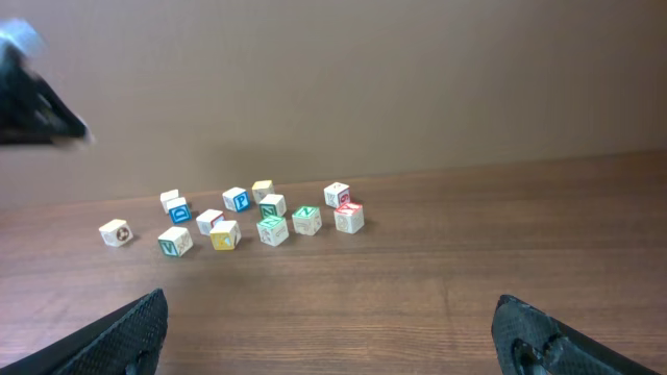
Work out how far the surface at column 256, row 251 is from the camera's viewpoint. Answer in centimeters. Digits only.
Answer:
45.9
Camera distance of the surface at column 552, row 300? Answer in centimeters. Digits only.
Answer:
31.6
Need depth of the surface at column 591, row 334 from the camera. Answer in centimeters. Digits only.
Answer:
27.9
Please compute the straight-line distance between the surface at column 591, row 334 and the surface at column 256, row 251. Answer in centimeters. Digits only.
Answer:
36.7
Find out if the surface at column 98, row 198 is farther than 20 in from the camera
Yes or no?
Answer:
Yes
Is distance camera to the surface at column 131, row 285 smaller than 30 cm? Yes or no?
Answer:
No
